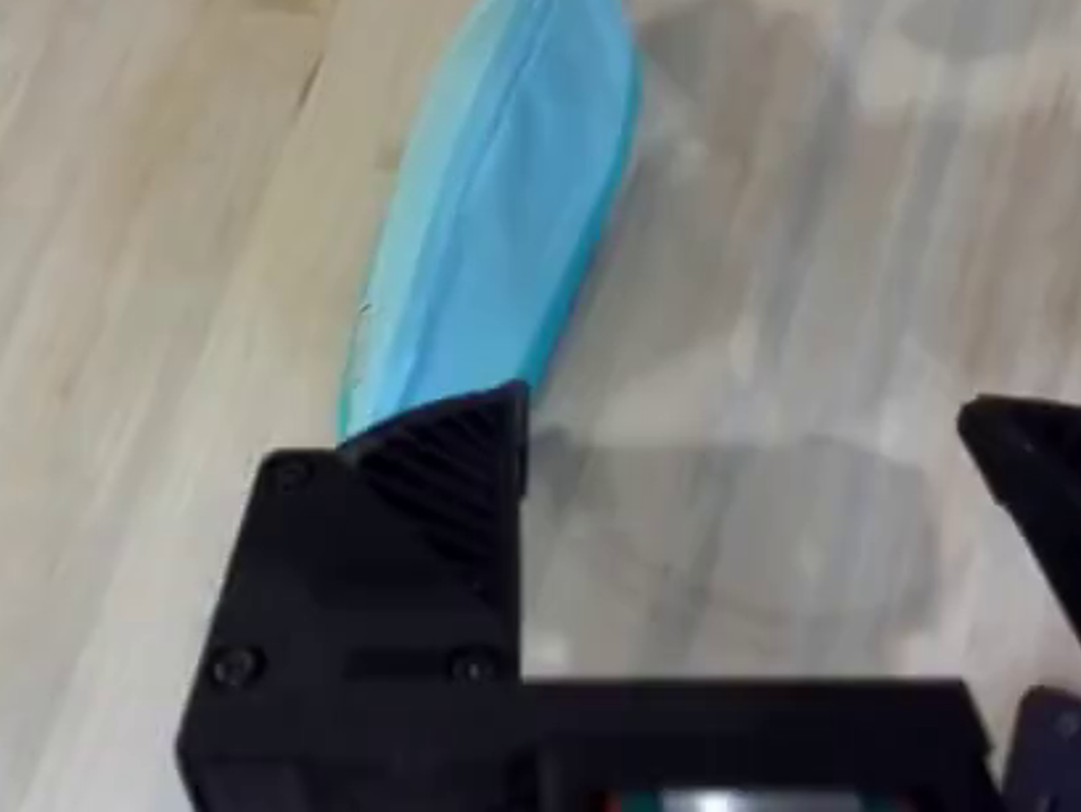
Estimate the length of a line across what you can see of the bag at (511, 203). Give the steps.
Real size ≈ 8.9 cm
Edges: (401, 163), (599, 235)
Size in pixels = √((599 − 401)² + (235 − 163)²) = 211 px
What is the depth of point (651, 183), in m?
0.443
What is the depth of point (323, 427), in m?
0.430
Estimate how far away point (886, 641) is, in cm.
39.5
